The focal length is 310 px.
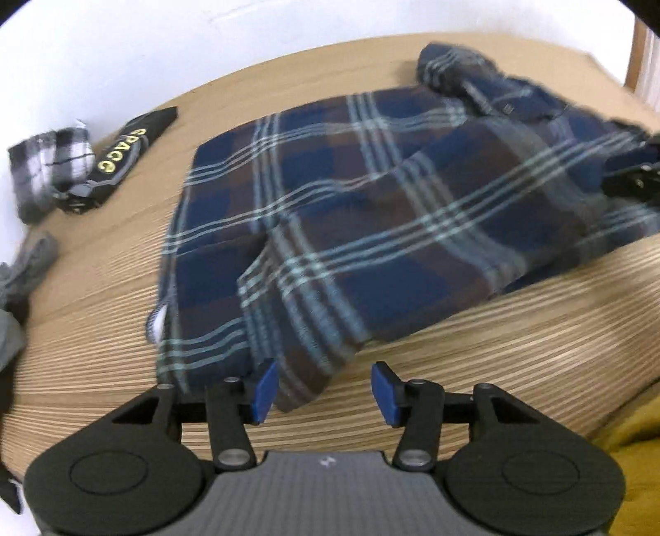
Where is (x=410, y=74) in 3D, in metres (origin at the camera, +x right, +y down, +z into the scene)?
(0.136, -0.363, 0.416)

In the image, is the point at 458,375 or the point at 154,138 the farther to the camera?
the point at 154,138

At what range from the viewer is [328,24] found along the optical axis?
504mm

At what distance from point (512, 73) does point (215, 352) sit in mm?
639

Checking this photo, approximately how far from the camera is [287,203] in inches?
11.31

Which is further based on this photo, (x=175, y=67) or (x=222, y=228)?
(x=175, y=67)

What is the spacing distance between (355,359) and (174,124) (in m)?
0.570

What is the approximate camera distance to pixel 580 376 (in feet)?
0.548

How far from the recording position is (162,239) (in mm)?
323

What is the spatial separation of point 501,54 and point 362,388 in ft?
2.350

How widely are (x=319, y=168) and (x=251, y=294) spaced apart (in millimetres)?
153

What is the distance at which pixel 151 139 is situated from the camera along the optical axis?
0.469 metres

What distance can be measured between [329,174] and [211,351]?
0.653ft

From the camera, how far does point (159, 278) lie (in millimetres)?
289

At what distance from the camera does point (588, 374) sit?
165 millimetres

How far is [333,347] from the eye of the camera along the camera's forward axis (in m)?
0.184

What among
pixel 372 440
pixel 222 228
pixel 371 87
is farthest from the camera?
pixel 371 87

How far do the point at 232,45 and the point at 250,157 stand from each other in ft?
1.427

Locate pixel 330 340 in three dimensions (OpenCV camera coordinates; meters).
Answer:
(0.001, 0.031, 0.184)

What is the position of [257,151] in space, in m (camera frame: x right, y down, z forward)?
(-0.087, -0.166, 0.341)

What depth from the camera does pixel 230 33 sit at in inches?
18.80

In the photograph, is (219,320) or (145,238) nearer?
(219,320)

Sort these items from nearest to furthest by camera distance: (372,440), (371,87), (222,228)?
1. (372,440)
2. (222,228)
3. (371,87)
